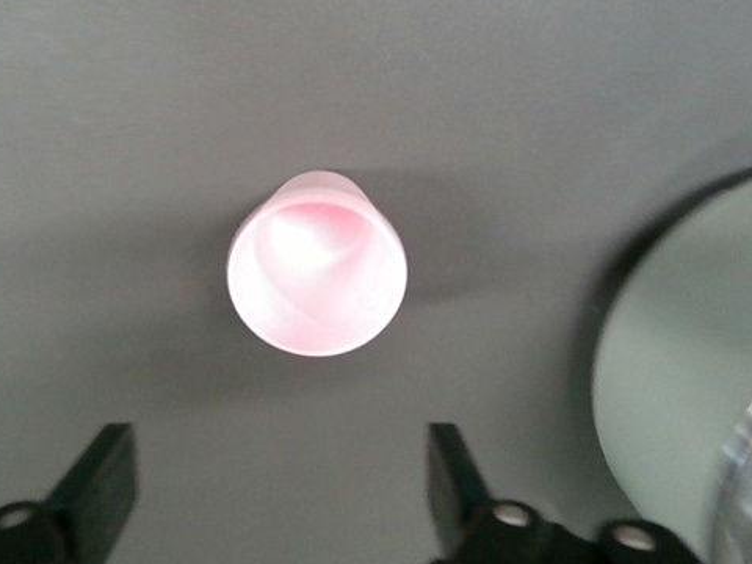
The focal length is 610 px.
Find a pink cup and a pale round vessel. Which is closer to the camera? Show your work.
Pink cup: pixel (315, 263), depth ~ 32.0 cm
Pale round vessel: pixel (697, 334), depth ~ 26.8 cm
Depths: 26.8 < 32.0
Closer to the camera: pale round vessel
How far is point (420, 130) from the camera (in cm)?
32.4
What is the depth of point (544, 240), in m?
0.340
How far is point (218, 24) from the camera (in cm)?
31.0
